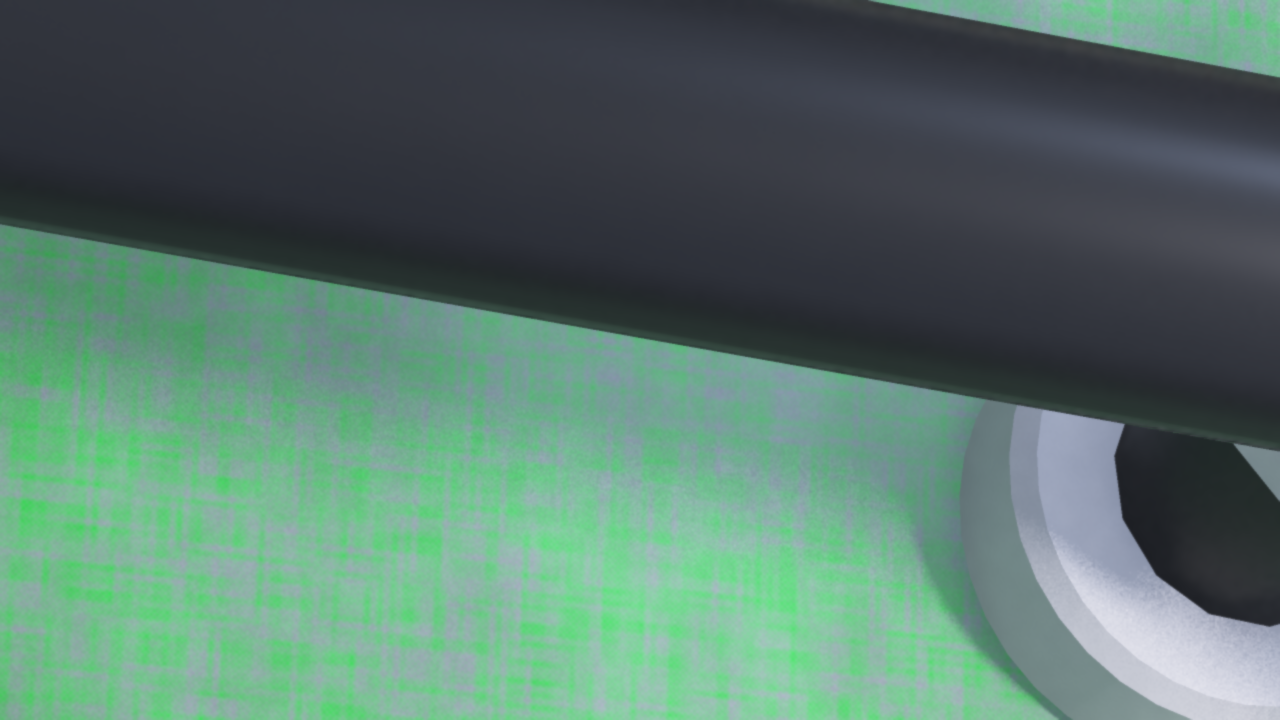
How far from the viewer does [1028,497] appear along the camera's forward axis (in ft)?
3.110

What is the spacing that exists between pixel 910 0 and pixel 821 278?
28.8 centimetres

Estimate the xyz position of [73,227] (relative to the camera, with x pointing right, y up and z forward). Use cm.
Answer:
(-8.2, 1.9, 73.1)

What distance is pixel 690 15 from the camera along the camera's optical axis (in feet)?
2.401

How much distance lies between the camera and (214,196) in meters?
0.722

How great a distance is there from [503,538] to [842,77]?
0.785 feet

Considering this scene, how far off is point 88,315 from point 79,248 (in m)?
0.013

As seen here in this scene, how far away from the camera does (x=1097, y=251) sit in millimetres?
732

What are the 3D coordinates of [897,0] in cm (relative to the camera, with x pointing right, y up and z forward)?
(5.1, 7.2, 101.0)

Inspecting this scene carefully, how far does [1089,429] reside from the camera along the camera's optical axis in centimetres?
95.4

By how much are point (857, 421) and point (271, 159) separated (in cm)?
28.0

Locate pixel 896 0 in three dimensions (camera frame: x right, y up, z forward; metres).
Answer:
(0.051, 0.072, 1.010)

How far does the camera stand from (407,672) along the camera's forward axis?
93.7 centimetres

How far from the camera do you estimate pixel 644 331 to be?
2.443 feet

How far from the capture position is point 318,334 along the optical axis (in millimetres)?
952

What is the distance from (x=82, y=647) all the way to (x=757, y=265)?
0.234 meters

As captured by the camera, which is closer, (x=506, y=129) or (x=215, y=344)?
(x=506, y=129)

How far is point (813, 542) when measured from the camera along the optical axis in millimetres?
969

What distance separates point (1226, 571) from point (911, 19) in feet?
0.714

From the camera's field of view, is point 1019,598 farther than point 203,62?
Yes
